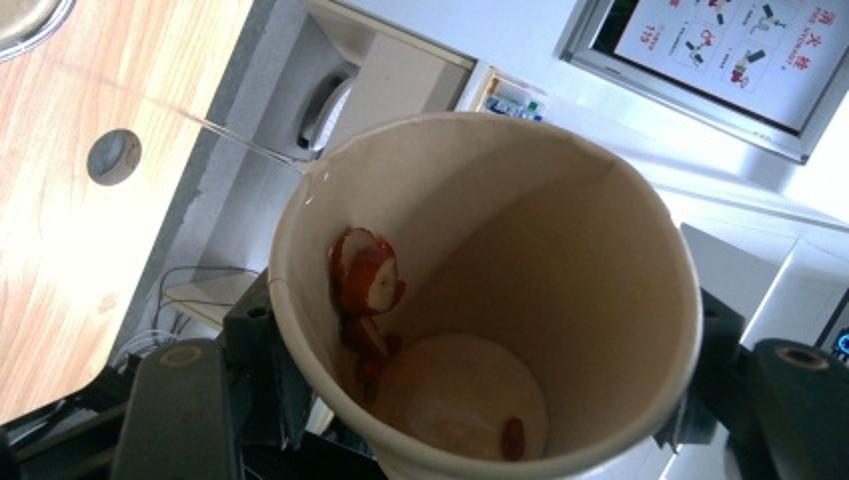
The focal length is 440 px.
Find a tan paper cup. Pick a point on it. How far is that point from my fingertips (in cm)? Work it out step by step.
Where the fingertips would meet: pixel (457, 273), depth ≈ 11.2 cm
Tan paper cup: pixel (525, 225), depth ≈ 12.2 cm
Ahead = object depth - fingertip depth = 12.2 - 11.2 = 1.0 cm
Right of the fingertips ≈ 2.0 cm
Down from the fingertips ≈ -1.3 cm
Distance = √(ahead² + right² + down²) = √(1.0² + 2.0² + (-1.3)²) = 2.6 cm
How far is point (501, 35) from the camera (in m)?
1.386
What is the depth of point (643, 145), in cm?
145.0
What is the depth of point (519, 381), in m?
0.150
